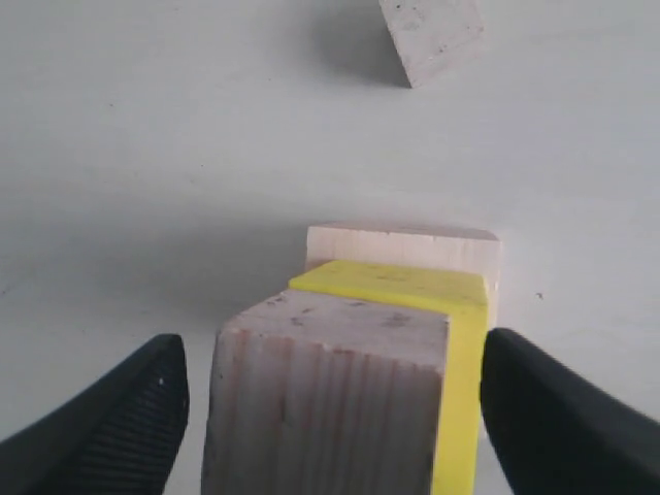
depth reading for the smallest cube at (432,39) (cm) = 24
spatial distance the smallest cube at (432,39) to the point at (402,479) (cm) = 20
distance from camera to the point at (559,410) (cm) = 9
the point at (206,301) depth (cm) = 32
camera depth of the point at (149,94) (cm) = 33
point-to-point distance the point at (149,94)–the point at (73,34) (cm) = 7
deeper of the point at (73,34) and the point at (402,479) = point at (73,34)
